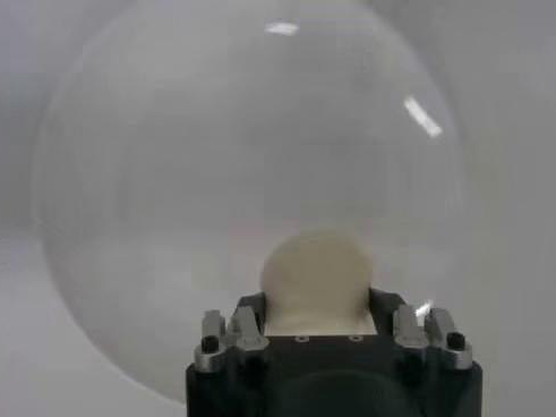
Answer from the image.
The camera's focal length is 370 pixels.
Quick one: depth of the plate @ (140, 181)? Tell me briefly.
The plate @ (140, 181) sits 266 millimeters from the camera.
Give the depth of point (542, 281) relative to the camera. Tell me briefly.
Point (542, 281) is at a depth of 358 millimeters.
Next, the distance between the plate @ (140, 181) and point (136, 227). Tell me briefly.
The distance of the plate @ (140, 181) from point (136, 227) is about 32 millimeters.
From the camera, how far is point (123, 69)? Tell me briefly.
In this image, the depth of point (123, 69) is roughly 248 millimeters.
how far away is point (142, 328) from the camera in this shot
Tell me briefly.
The camera is separated from point (142, 328) by 268 millimeters.
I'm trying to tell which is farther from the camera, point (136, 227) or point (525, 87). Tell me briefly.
Of point (136, 227) and point (525, 87), the more distant from the viewpoint is point (525, 87).
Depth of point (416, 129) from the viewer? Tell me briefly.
The camera sees point (416, 129) at a depth of 296 millimeters.
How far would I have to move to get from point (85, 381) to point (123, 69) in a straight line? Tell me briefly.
The real-world distance between point (85, 381) and point (123, 69) is approximately 217 millimeters.
